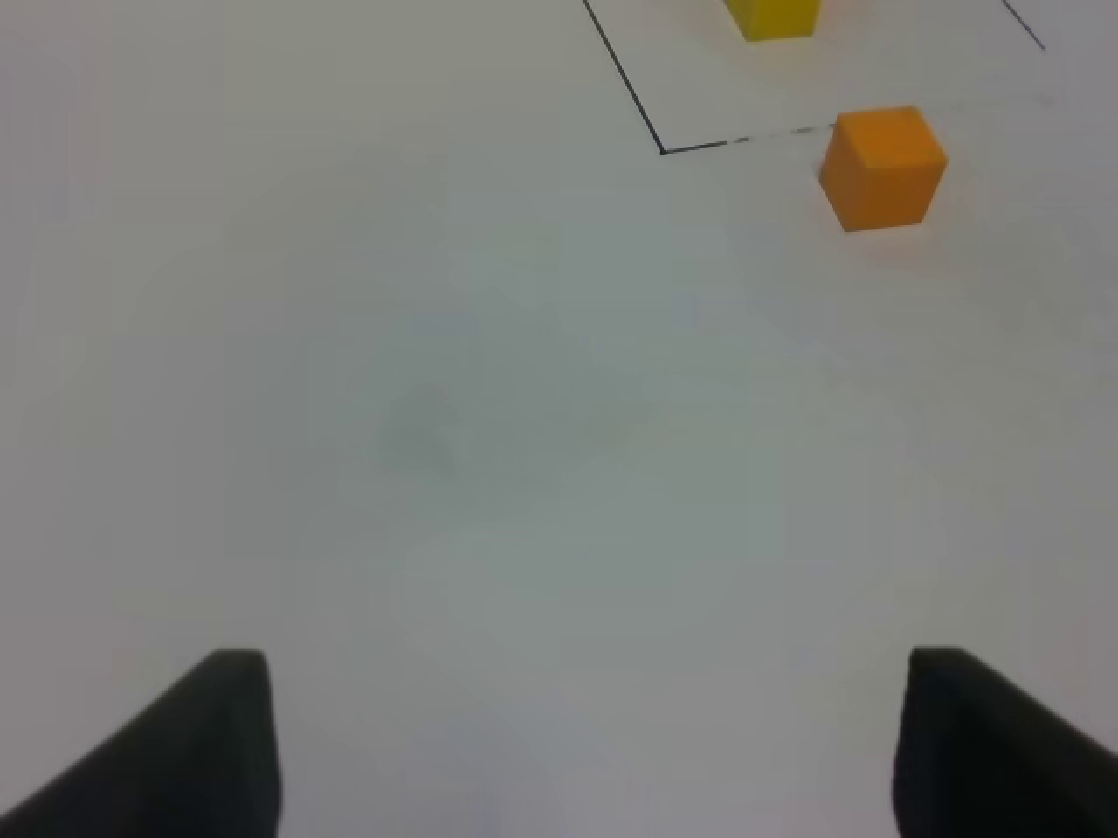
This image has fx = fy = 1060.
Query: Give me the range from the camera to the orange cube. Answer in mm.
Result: 486 mm
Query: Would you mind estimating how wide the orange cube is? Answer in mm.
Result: 64 mm
